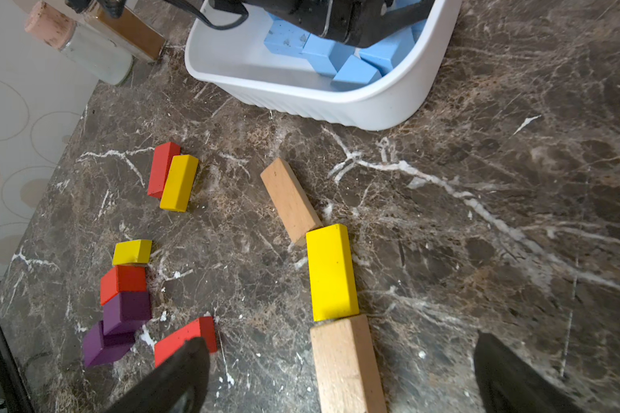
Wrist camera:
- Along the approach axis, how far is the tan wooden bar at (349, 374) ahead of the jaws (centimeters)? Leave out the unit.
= 3.5
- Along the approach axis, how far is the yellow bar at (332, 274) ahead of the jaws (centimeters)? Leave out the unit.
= 8.7
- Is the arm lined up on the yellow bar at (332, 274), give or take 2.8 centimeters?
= nope
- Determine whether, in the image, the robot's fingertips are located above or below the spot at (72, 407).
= above
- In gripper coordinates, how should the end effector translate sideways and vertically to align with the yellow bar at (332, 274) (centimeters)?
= left by 0.7, down by 4.5
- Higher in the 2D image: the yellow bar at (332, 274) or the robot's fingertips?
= the yellow bar at (332, 274)
